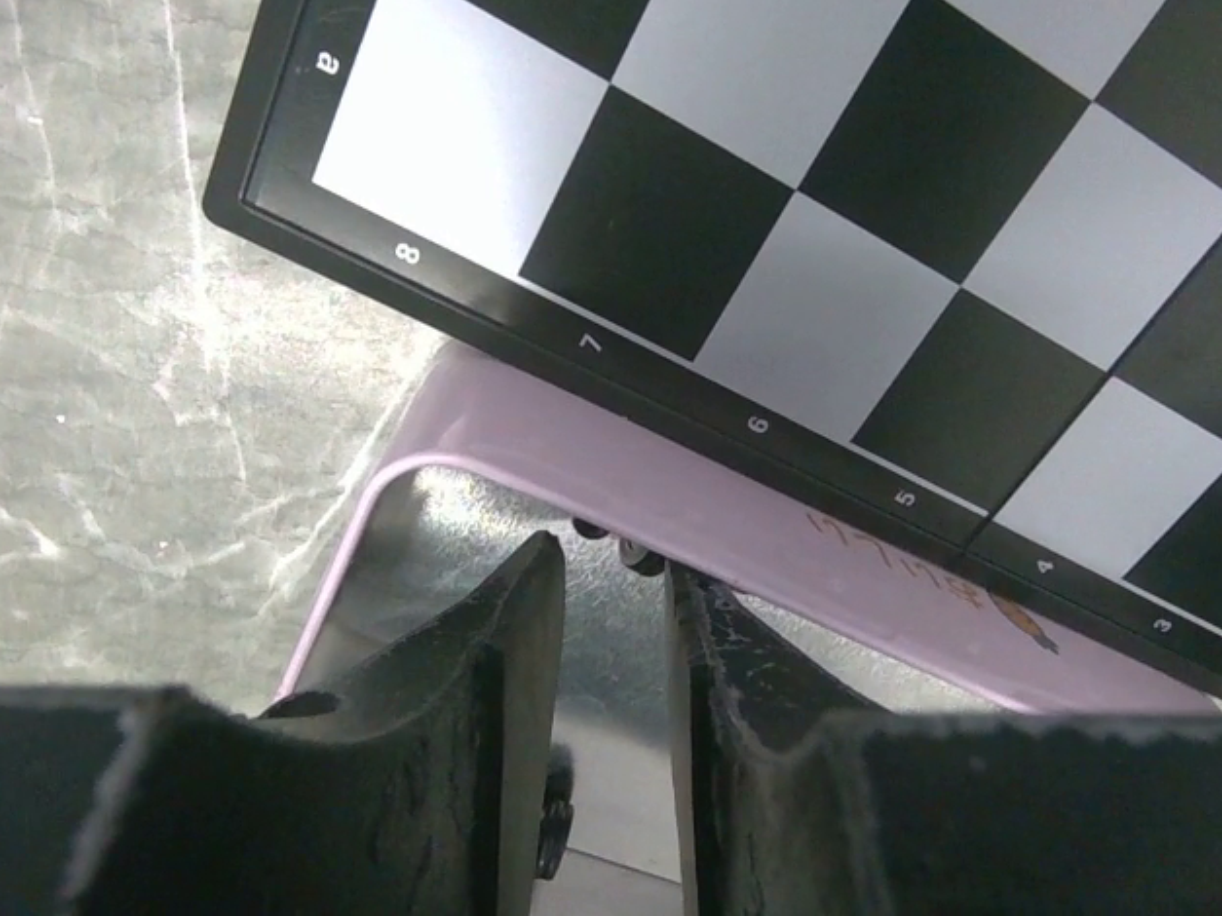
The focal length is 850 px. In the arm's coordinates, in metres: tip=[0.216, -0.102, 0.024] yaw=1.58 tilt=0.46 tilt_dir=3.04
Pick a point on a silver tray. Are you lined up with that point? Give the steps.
Silver tray: at (837, 562)
Spot straight below the gripper: (611, 525)
Error right in the picture ≈ 0.036 m
Error up in the picture ≈ 0.007 m, after correcting for the viewing angle (in raw pixels, the point is below the landing spot)
Picture right, in the arm's axes = (cos(yaw), sin(yaw)) = (cos(1.58), sin(1.58)) = (-0.009, 1.000)
Picture up, in the arm's axes = (-sin(yaw), cos(yaw)) = (-1.000, -0.009)
Move = error right × picture right + error up × picture up = 0.036 × (-0.009, 1.000) + 0.007 × (-1.000, -0.009) = (-0.007, 0.036) m
Goal = tip + move = (0.216, -0.102) + (-0.007, 0.036) = (0.209, -0.066) m
Distance to move = √((-0.007)² + 0.036²) = 0.037 m
Lined up (within 0.02 m)? 0.037 ≥ 0.02, so no
